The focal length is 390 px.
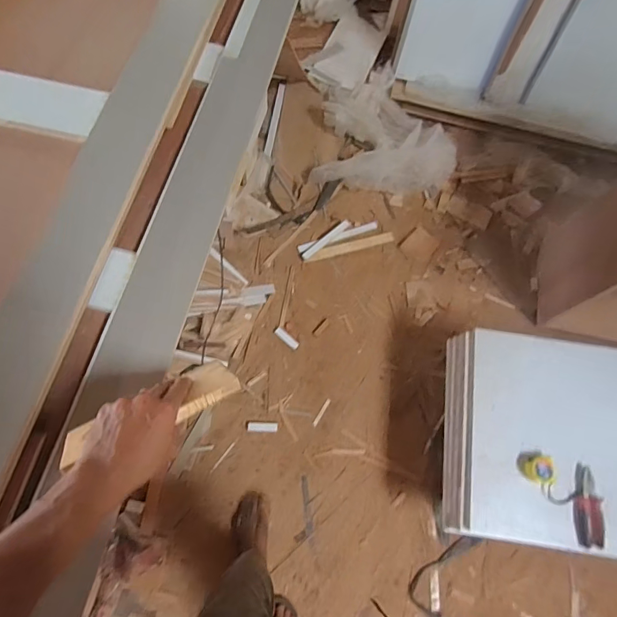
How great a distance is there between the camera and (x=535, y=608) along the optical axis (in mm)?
1131

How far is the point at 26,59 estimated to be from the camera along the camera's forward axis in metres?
0.834

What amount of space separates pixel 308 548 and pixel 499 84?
1990 millimetres

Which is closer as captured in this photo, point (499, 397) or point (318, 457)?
point (499, 397)

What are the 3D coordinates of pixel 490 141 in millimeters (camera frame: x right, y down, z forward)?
(826, -756, 1888)

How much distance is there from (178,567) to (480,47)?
225.4 cm

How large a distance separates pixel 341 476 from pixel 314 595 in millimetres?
349

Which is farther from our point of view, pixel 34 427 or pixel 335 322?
pixel 335 322

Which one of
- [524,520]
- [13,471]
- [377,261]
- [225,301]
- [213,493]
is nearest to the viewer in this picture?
[13,471]

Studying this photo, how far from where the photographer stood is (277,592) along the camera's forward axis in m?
1.093

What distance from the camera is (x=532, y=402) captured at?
1080 millimetres

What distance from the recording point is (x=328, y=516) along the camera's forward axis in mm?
1195

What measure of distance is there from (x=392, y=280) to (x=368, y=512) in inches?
33.03

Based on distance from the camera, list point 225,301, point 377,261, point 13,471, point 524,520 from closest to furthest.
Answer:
1. point 13,471
2. point 524,520
3. point 225,301
4. point 377,261

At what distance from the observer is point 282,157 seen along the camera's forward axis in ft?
5.529

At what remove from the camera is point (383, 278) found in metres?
1.543

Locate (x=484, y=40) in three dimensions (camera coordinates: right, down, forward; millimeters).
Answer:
(716, -1089, 1725)

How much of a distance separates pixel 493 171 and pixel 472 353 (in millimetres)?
963

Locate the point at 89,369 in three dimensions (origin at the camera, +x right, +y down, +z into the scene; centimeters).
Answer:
(-30.9, 8.6, 52.4)

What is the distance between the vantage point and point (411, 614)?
109.3 centimetres

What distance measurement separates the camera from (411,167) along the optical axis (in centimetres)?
166.1

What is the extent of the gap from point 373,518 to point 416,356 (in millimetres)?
569
